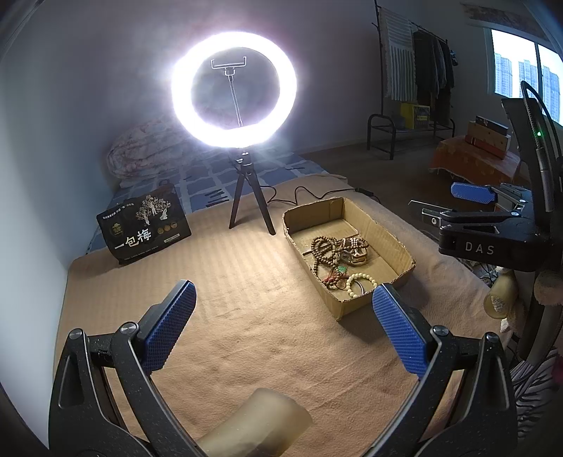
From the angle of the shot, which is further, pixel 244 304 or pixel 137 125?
pixel 137 125

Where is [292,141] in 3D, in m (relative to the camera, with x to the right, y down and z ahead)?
(0.092, -0.730, 1.887)

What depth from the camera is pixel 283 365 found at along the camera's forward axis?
10.57 inches

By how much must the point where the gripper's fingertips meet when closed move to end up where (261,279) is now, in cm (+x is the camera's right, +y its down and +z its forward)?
(-4.1, 7.8, 28.2)

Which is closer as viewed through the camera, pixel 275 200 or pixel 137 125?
pixel 275 200

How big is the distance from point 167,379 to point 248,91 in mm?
557

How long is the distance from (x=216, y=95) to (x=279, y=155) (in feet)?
2.28

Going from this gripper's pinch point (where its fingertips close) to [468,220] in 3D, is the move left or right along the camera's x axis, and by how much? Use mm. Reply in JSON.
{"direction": "right", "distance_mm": 126}

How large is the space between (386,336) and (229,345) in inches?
9.92

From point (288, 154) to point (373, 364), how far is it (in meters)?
0.97

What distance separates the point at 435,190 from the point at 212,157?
149.3 centimetres

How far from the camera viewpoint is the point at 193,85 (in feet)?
1.13

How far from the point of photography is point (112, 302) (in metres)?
0.36

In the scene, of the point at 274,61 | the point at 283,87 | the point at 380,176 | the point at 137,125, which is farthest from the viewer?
the point at 380,176

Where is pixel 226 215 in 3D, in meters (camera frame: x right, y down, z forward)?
(-0.161, -0.019, 0.615)

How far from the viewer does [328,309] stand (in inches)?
13.39

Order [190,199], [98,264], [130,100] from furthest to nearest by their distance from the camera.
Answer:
[130,100]
[190,199]
[98,264]

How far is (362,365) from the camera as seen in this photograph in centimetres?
25.0

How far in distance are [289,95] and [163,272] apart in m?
0.49

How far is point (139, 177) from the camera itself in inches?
38.68

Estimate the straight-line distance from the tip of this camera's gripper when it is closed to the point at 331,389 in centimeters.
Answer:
23.2

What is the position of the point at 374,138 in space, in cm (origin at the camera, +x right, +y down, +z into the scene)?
(100.6, -90.6, 207.7)

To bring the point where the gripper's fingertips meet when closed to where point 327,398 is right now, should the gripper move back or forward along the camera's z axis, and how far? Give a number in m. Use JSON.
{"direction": "forward", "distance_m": 0.088}

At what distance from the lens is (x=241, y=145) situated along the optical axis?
0.45 m

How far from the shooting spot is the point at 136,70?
3.016 feet

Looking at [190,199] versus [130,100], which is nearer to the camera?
[190,199]

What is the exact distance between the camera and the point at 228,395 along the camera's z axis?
229 mm
